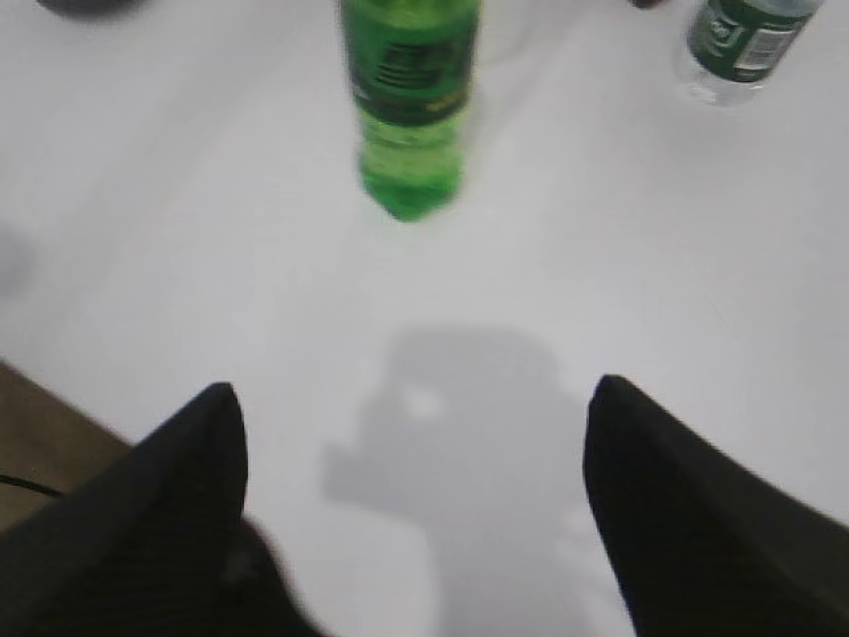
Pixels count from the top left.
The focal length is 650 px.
[request] In the wrist view, how should the gripper be shifted to sit in line with the bottle at (411, 47)?
[reply] 0.0cm to the left, 5.7cm up
